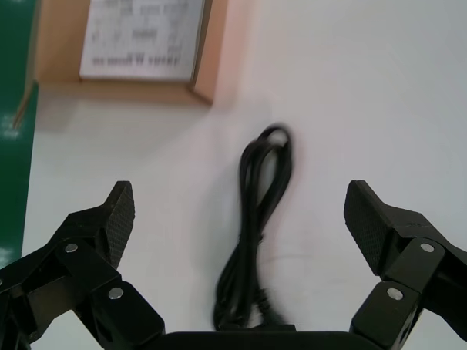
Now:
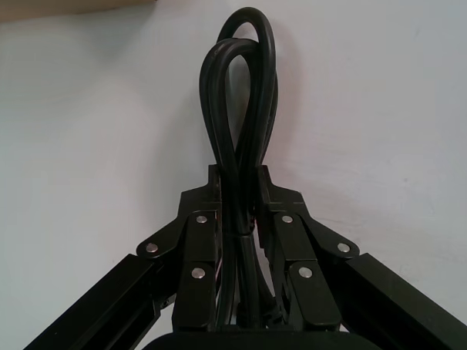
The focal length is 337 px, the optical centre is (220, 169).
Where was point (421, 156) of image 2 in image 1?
[347, 233]
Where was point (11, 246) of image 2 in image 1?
hidden
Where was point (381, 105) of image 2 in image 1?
[328, 202]
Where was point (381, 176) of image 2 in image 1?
[325, 241]
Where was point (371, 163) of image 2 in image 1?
[321, 233]
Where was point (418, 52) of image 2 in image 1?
[348, 179]
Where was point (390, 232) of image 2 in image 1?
[328, 275]
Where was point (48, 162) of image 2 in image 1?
hidden
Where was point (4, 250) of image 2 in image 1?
hidden
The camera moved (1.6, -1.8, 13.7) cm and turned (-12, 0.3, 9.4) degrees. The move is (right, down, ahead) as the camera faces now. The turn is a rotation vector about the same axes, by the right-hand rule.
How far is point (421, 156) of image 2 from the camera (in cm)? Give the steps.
Same point in image 1: (347, 233)
Lens distortion: small
Corrected for the turn = (347, 233) rotated by (12, -0.3, -9.4) degrees = (346, 141)
Shift in x = 346 - 421 = -75 px
Pixels from centre = 346 - 220 = 126 px
Depth = (focal length * move right - pixels from centre * move ahead) / shift = (337 * 1.6 - 126 * 13.7) / (-75) = (539.2 - 1726.2) / (-75) = -1187 / (-75) = 15.8 cm
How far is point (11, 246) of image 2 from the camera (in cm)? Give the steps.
Same point in image 1: hidden, so can't triangulate
Depth ~ 26.8 cm
